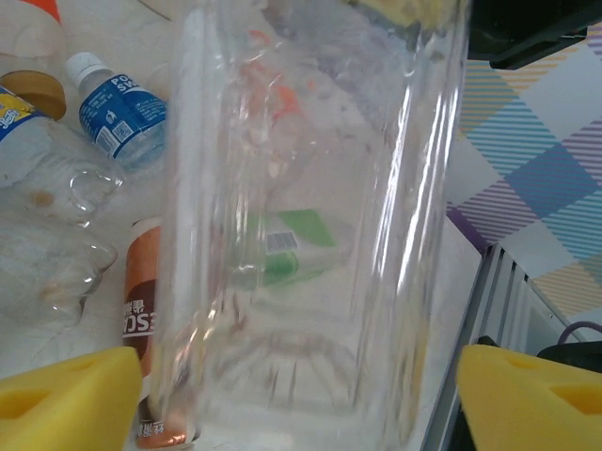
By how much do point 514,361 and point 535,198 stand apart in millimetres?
581

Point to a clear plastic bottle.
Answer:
[310,235]

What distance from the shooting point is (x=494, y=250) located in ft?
1.999

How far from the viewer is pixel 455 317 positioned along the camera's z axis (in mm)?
458

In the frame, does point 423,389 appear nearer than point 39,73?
No

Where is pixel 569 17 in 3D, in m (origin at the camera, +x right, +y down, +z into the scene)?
(0.079, -0.060, 0.106)

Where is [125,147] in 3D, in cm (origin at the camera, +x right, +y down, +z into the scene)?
(-12.5, -5.8, 27.0)

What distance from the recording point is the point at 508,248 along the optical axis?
0.618 metres

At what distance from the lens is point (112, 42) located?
14.66 inches

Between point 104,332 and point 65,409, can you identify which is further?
point 104,332

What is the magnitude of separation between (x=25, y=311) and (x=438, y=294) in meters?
0.419

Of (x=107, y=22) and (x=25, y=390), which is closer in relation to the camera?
(x=25, y=390)

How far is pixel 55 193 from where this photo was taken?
23.3 cm

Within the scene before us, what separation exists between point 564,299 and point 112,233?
68.3 cm

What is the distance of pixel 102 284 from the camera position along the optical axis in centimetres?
25.8

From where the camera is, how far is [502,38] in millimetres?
114

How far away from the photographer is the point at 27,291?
22.6 centimetres
